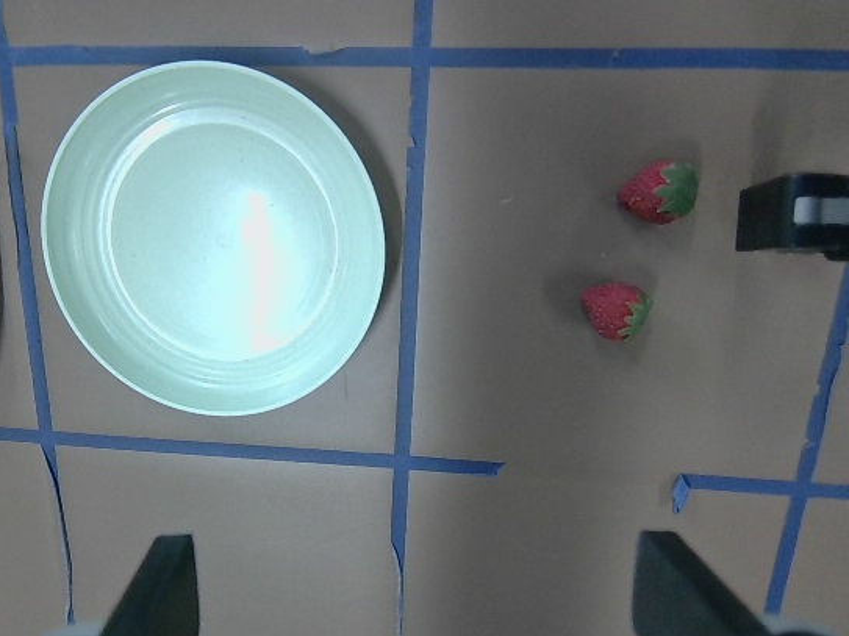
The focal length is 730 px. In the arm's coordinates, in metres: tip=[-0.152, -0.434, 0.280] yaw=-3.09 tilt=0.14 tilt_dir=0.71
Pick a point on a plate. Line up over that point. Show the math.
Plate: at (214, 227)
Spot straight below the gripper: (442, 301)
Error right in the image ~ -0.130 m
Error up in the image ~ 0.045 m
Image right, in the arm's axes = (cos(yaw), sin(yaw)) = (cos(-3.09), sin(-3.09)) = (-0.999, -0.052)
Image up, in the arm's axes = (-sin(yaw), cos(yaw)) = (0.052, -0.999)
Move = error right * image right + error up * image up = -0.130 * (-0.999, -0.052) + 0.045 * (0.052, -0.999) = (0.132, -0.038) m
New position = tip + move = (-0.152, -0.434) + (0.132, -0.038) = (-0.020, -0.472) m
Length of the move = sqrt(0.132**2 + (-0.038)**2) = 0.137 m
Lined up before the move (within 0.02 m)? 0.137 >= 0.02, so no
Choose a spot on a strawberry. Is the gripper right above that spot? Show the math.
Strawberry: at (659, 194)
Spot straight below the gripper: (442, 301)
Error right in the image ~ 0.107 m
Error up in the image ~ 0.062 m
Image right, in the arm's axes = (cos(yaw), sin(yaw)) = (cos(-3.09), sin(-3.09)) = (-0.999, -0.052)
Image up, in the arm's axes = (-sin(yaw), cos(yaw)) = (0.052, -0.999)
Move = error right * image right + error up * image up = 0.107 * (-0.999, -0.052) + 0.062 * (0.052, -0.999) = (-0.104, -0.068) m
New position = tip + move = (-0.152, -0.434) + (-0.104, -0.068) = (-0.256, -0.502) m
Length of the move = sqrt((-0.104)**2 + (-0.068)**2) = 0.124 m
Lined up (within 0.02 m)? 0.124 >= 0.02, so no
